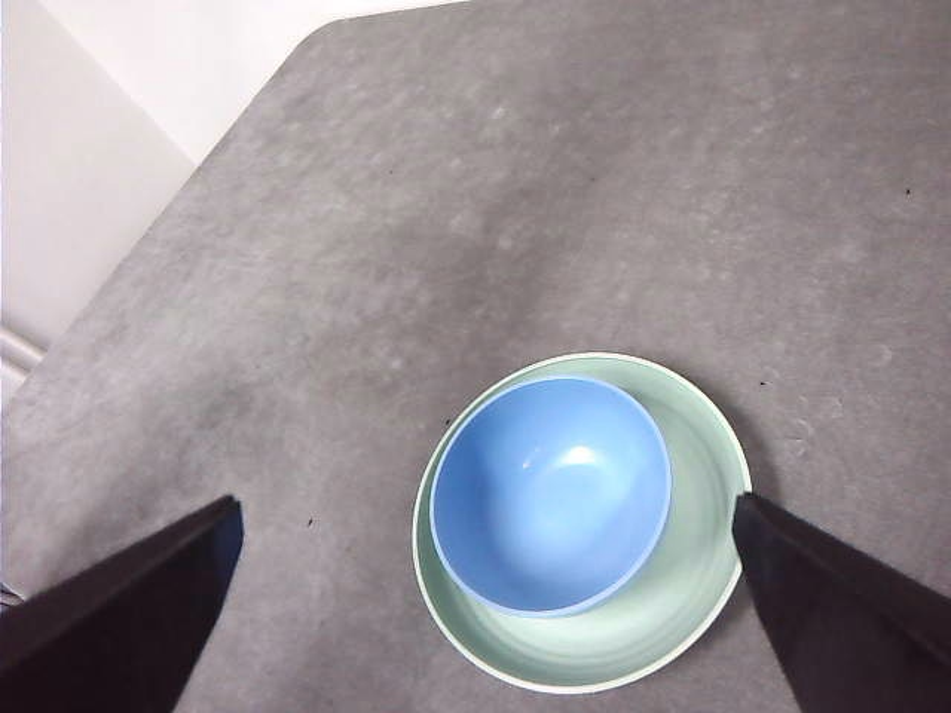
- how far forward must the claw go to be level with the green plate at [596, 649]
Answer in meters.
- 0.174m along the approach axis.
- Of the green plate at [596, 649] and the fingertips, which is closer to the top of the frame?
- The fingertips are closer to the top edge than the green plate at [596, 649].
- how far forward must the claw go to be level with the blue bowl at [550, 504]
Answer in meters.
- 0.248m along the approach axis.
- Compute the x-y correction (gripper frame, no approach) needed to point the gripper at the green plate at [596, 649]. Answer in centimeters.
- Shift 5.8cm right and 20.6cm down.
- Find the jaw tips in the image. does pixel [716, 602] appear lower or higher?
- Pixel [716, 602] is lower in the image.
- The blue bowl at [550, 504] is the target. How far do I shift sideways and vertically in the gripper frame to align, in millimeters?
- The gripper should go 38mm right and 164mm down.
